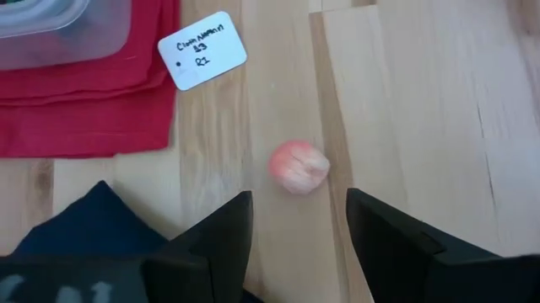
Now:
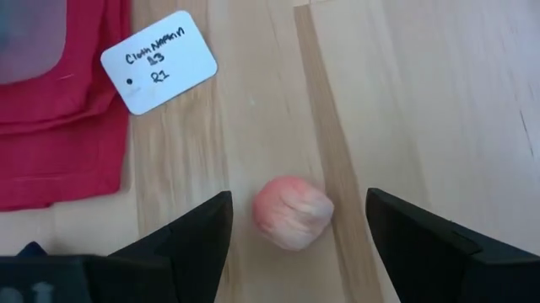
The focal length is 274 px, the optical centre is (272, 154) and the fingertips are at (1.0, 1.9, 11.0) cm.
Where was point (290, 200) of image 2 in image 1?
[298, 156]
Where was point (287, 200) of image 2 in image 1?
[296, 157]
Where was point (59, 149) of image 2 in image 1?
[123, 112]
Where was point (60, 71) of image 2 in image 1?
[124, 53]
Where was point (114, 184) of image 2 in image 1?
[163, 142]
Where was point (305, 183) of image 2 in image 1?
[310, 146]
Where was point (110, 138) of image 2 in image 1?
[160, 107]
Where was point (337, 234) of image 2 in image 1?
[331, 185]
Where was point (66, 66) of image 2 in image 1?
[129, 50]
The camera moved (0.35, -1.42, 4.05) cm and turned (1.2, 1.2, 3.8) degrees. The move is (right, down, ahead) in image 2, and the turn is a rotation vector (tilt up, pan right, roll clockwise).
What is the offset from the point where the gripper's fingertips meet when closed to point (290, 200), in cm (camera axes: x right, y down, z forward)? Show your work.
In image 1: (298, 156)
Lens distortion: small
Without the rotation = (298, 156) rotated by (-1.2, -1.2, -3.8) degrees = (292, 160)
Disparity in y = 160 - 200 = -40 px
Pixels from centre = 160 - 154 = 6 px
Depth = (focal length · move down - pixels from centre · move ahead) / disparity = (274 · (-1.42) - 6 · 4.05) / (-40) = (-389.08 - 24.3) / (-40) = -413.38 / (-40) = 10.3 cm
Right of the camera = (x - centre x) · depth / focal length = (290 - 272) · 10.3 / 274 = 0.7 cm
Down from the camera = (y - centre y) · depth / focal length = (200 - 154) · 10.3 / 274 = 1.7 cm
From the fingertips = (right, down, depth) - fingertips = (0.7, 1.7, 10.3) - (1.0, 1.9, 11.0) = (-0.3, -0.2, -0.7) cm
Is that point where the fingertips would close? yes
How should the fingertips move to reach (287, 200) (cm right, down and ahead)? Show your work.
In image 1: (296, 157)
Lens distortion: small
Without the rotation = (296, 157) rotated by (-1.2, -1.2, -3.8) degrees = (291, 161)
Disparity in y = 161 - 200 = -39 px
Pixels from centre = 161 - 154 = 7 px
Depth = (focal length · move down - pixels from centre · move ahead) / disparity = (274 · (-1.42) - 7 · 4.05) / (-39) = (-389.08 - 28.35) / (-39) = -417.43 / (-39) = 10.7 cm
Right of the camera = (x - centre x) · depth / focal length = (287 - 272) · 10.7 / 274 = 0.6 cm
Down from the camera = (y - centre y) · depth / focal length = (200 - 154) · 10.7 / 274 = 1.8 cm
From the fingertips = (right, down, depth) - fingertips = (0.6, 1.8, 10.7) - (1.0, 1.9, 11.0) = (-0.4, -0.1, -0.3) cm
Is that point where the fingertips would close? yes
